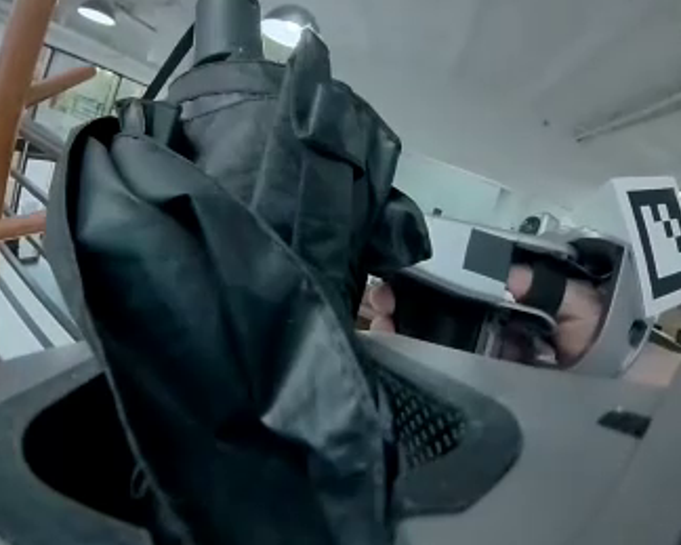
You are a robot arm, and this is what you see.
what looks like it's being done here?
handling a dark fabric item
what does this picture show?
a close view of crumpled dark fabric hanging in front of a grey surface with a dark opening, with a hand holding a white device with a black and white square marker behind it in a bright room.
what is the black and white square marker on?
the white device at the right
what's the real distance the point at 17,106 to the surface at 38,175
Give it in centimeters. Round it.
665 cm
